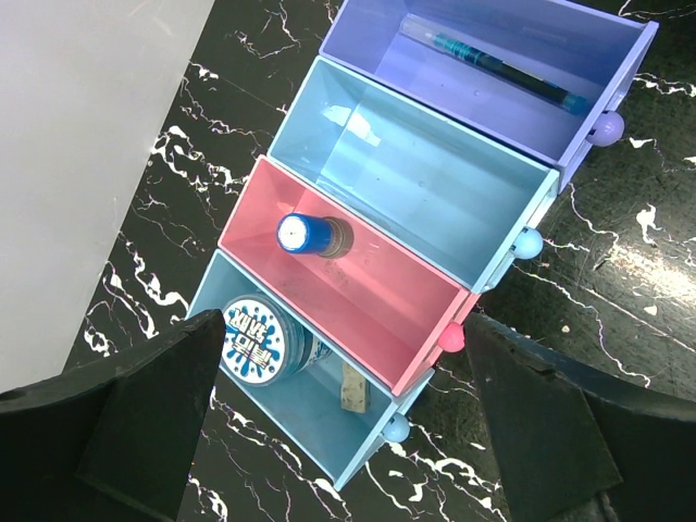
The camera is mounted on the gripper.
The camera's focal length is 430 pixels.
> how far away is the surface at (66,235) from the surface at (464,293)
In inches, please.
15.6
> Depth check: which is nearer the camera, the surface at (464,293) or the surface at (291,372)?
surface at (464,293)
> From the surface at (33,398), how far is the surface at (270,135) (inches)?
13.3
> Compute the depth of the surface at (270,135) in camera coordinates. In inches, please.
14.8
